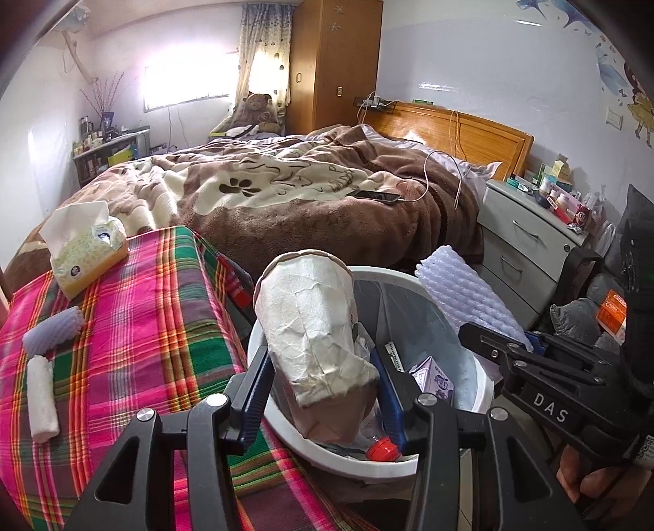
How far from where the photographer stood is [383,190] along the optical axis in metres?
0.74

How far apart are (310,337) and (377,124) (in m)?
2.00

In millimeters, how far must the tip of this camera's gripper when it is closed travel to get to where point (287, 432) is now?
77

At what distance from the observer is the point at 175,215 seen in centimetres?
52.8

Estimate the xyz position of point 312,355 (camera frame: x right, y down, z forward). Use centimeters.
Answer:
(-0.4, 2.4, 8.8)

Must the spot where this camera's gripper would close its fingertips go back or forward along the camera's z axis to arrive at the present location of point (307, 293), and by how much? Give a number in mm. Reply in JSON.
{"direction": "back", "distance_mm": 21}

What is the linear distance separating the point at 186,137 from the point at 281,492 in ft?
9.06

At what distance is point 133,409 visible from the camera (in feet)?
0.48

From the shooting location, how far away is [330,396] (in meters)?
0.08

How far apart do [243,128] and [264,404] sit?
8.126 ft

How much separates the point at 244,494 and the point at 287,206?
1.979 feet

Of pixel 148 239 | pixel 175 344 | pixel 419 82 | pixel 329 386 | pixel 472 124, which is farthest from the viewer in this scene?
pixel 419 82

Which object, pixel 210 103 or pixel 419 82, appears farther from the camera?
pixel 210 103

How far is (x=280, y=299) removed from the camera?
11.1cm

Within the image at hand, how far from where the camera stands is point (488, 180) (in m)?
0.68

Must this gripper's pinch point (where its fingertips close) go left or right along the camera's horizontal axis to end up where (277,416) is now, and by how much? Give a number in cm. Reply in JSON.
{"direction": "left", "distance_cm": 3.4}

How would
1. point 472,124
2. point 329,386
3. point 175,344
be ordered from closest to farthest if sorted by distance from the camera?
point 329,386, point 175,344, point 472,124

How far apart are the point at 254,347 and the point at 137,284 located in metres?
0.20

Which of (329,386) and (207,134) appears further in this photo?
(207,134)

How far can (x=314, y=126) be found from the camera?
5.543 feet

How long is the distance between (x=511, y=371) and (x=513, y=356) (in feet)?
0.07

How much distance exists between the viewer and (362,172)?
0.84 meters

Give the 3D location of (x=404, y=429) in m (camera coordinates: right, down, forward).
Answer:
(0.025, 0.044, 0.066)

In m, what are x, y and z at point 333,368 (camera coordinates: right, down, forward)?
(0.003, 0.028, 0.084)

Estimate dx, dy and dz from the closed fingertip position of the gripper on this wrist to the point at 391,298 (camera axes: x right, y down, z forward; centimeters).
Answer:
(8.7, -2.0, 18.8)

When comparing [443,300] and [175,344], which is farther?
[175,344]

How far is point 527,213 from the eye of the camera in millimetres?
567
